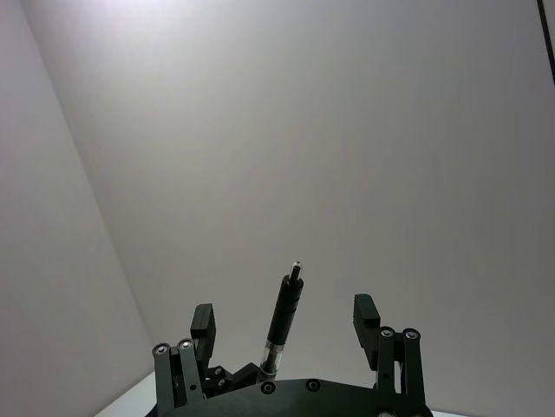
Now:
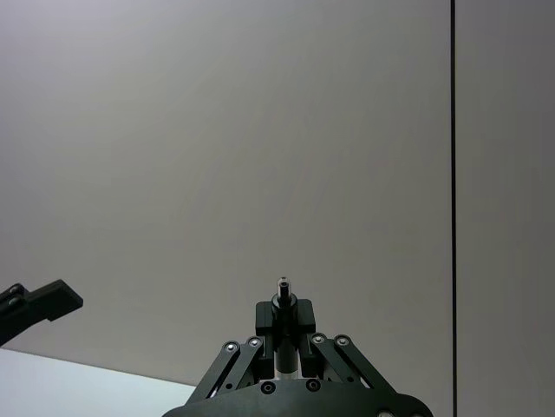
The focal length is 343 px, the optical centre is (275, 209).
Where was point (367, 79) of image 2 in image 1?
[451, 94]
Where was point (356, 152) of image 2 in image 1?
[454, 165]
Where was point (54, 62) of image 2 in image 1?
[173, 138]
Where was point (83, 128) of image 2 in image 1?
[203, 186]
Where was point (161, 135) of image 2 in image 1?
[268, 181]
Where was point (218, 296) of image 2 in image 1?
[342, 315]
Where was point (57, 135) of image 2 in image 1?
[184, 195]
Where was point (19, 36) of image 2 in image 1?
[146, 125]
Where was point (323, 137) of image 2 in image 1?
[417, 157]
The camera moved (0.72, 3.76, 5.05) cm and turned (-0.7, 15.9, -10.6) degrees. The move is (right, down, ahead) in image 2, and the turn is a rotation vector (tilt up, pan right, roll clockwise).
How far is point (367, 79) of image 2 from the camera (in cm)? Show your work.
In image 1: (451, 94)
Lens distortion: small
With the camera's turn undone = (451, 94) rotated by (0.7, -15.9, 10.6) degrees = (360, 124)
Parallax in y = 124 - 79 = 45 px
Pixels from centre = 124 - 209 = -85 px
Depth = (focal length × move down - pixels from centre × move ahead) / parallax = (343 × 3.76 - (-85) × 5.05) / 45 = (1289.68 - (-429.25)) / 45 = 1718.93 / 45 = 38.2 cm
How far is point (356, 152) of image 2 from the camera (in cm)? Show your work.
In image 1: (454, 165)
Lens distortion: small
With the camera's turn undone = (454, 165) rotated by (0.7, -15.9, 10.6) degrees = (351, 187)
Parallax in y = 187 - 152 = 35 px
Pixels from centre = 187 - 209 = -22 px
Depth = (focal length × move down - pixels from centre × move ahead) / parallax = (343 × 3.76 - (-22) × 5.05) / 35 = (1289.68 - (-111.1)) / 35 = 1400.78 / 35 = 40.0 cm
